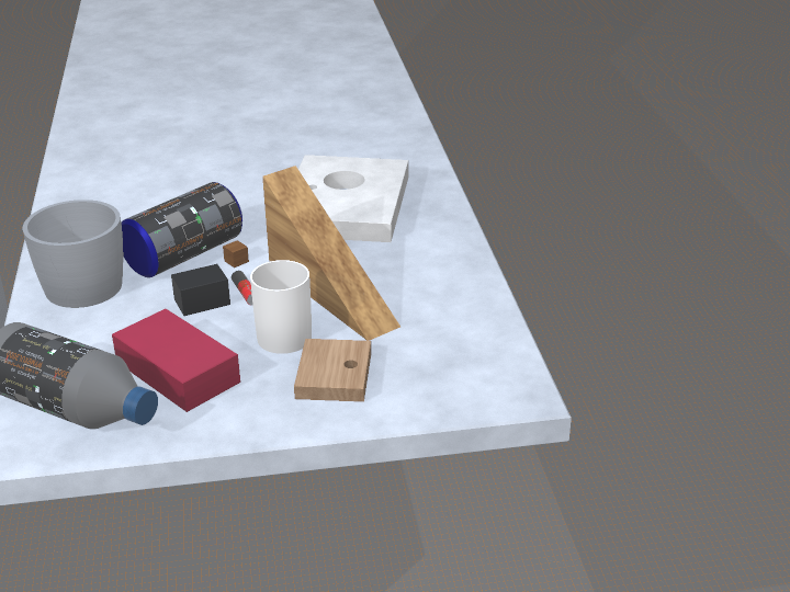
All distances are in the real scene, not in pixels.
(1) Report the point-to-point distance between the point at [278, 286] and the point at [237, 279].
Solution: about 0.086 m
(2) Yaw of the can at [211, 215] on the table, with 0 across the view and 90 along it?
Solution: about 47°
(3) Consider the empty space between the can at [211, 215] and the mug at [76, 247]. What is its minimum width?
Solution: about 0.004 m
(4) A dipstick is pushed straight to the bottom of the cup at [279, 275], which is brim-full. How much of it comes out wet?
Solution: about 0.068 m
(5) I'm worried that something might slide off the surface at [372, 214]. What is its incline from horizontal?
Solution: about 0°
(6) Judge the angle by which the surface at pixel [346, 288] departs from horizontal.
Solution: about 31°
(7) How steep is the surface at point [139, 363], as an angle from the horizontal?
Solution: about 90°
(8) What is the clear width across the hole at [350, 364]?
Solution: about 0.013 m
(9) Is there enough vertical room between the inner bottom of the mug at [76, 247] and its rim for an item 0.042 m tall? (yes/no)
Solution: yes
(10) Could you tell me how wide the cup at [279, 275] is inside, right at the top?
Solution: about 0.052 m
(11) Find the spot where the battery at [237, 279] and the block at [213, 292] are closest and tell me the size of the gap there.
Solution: about 0.014 m
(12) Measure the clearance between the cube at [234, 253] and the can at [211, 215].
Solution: about 0.011 m
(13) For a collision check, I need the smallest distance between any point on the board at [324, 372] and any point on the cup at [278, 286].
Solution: about 0.005 m
